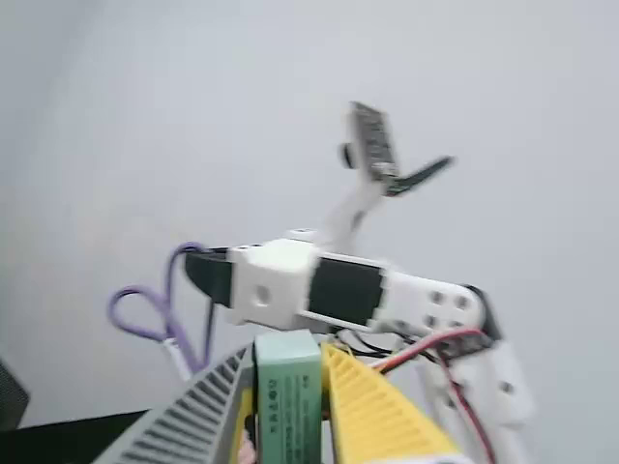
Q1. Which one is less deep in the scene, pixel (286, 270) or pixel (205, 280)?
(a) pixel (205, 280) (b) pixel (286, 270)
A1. b

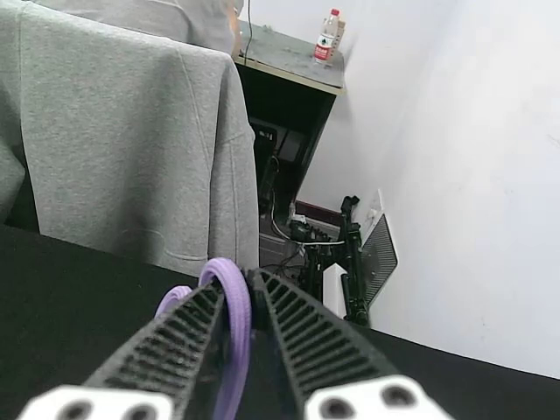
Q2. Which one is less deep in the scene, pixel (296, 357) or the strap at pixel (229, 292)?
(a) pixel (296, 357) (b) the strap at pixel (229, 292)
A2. a

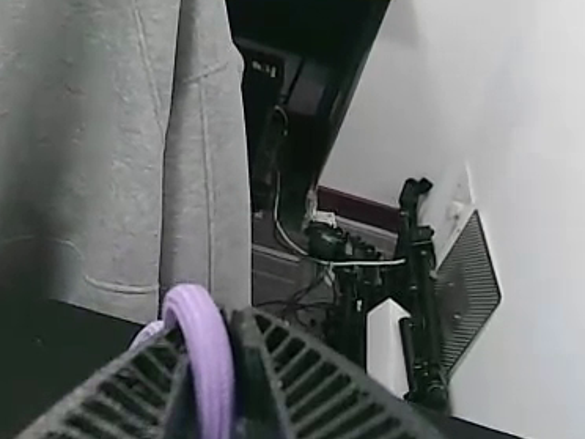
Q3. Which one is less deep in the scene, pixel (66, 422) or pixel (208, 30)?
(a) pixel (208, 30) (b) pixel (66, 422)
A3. b

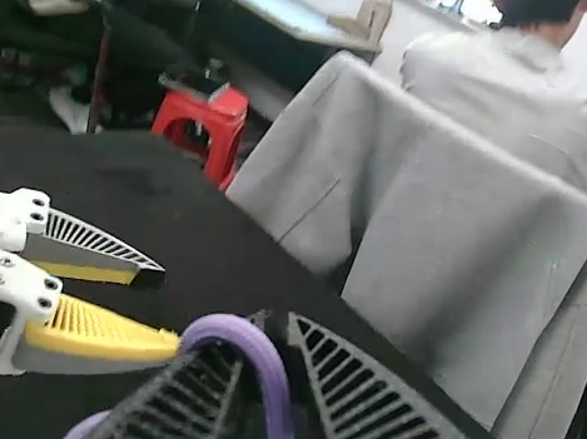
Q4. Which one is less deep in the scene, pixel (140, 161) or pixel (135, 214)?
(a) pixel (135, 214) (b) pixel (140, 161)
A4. a

